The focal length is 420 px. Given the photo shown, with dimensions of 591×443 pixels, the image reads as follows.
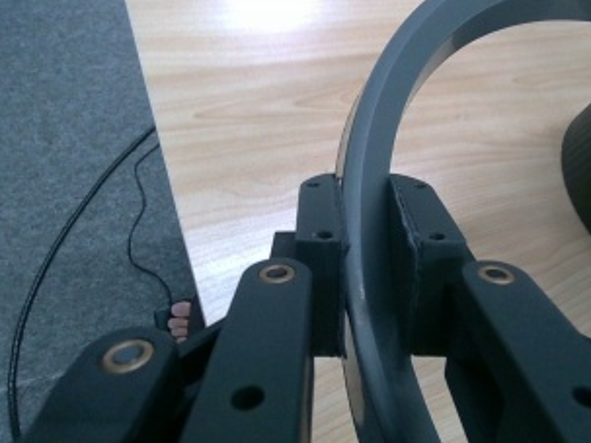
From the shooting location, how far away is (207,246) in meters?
0.277

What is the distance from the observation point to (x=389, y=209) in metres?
0.098

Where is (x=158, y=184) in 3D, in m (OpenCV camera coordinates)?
(-0.298, -0.082, 0.969)

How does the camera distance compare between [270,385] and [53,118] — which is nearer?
[270,385]

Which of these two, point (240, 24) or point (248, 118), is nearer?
point (248, 118)

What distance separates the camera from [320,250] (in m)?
0.082

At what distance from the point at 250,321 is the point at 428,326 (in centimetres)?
3.7

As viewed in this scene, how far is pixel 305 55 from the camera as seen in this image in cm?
35.5

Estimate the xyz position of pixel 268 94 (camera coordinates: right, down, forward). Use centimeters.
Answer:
(-2.0, -9.8, 33.2)

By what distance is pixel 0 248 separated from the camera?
0.869 metres

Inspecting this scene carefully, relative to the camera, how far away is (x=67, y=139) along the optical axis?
0.977 meters

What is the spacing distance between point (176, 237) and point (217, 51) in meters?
0.639

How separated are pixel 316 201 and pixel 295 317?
3.7 centimetres

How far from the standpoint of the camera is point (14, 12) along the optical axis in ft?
3.562

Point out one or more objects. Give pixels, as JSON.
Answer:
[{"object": "ring", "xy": [367, 186]}, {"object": "thin cable", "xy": [129, 239]}]

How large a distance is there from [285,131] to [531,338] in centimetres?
28.0

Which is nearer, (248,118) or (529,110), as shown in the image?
(248,118)

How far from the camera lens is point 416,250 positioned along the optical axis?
0.256 ft
